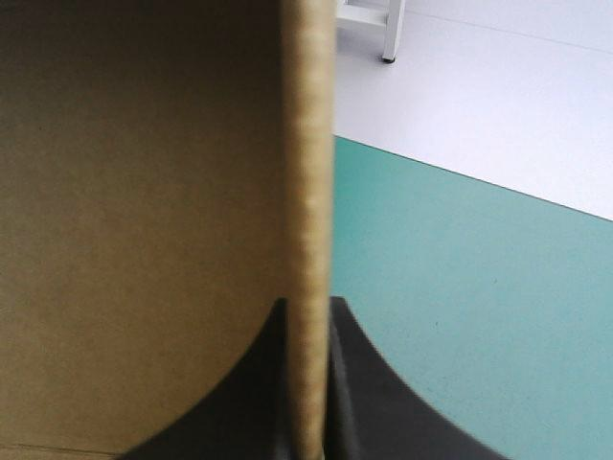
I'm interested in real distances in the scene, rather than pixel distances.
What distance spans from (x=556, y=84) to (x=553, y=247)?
5.061ft

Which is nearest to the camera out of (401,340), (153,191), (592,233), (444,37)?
(153,191)

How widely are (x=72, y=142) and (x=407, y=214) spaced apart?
48.9cm

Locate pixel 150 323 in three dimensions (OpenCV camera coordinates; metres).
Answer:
(-0.059, 0.044, 0.181)

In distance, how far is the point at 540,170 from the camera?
1.590 m

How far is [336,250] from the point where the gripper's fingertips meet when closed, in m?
0.454

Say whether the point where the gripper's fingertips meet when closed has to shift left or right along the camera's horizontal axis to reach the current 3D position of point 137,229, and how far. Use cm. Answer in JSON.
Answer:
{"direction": "left", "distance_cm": 6.2}

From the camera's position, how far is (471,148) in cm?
166.2

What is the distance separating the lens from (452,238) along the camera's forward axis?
1.915ft

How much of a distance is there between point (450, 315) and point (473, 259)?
0.082m

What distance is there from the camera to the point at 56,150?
168 millimetres

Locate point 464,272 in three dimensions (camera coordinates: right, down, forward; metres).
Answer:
(0.185, 0.076, 0.554)

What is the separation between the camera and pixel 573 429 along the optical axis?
0.451 m

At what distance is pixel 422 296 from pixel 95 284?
42.1 centimetres

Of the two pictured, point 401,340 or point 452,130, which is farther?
point 452,130

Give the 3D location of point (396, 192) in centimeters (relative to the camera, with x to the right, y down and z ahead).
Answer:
(12.0, -2.1, 62.9)

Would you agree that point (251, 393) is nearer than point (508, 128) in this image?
Yes

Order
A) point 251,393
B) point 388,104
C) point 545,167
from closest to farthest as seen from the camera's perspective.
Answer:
1. point 251,393
2. point 545,167
3. point 388,104

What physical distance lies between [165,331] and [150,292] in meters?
0.016

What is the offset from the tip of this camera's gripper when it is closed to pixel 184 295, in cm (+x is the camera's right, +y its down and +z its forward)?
(-4.7, 0.1, 5.5)

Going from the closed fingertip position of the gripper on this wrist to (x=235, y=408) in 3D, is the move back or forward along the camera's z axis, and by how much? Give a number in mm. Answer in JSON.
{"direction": "back", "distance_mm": 51}

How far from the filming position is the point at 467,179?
639mm

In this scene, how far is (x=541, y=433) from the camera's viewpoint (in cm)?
44.9

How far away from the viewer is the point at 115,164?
16.7cm

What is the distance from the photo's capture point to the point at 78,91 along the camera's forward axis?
0.535 feet

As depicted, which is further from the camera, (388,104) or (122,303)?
(388,104)

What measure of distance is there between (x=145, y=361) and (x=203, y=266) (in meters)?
0.047
